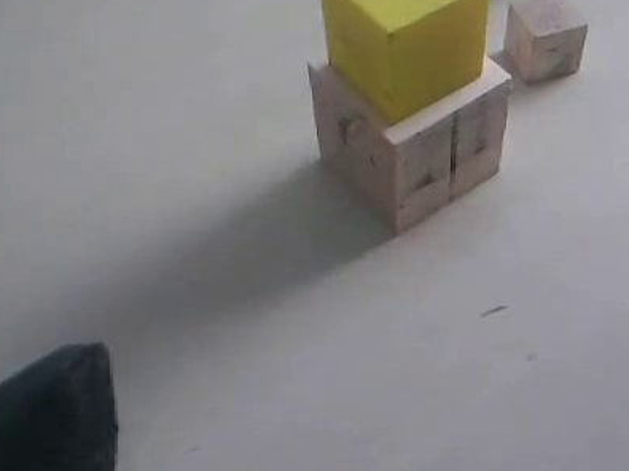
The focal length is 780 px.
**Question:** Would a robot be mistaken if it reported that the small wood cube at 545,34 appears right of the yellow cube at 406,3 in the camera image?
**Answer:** No

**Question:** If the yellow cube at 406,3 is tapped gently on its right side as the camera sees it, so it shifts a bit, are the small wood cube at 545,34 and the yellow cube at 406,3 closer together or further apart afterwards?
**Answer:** Further apart

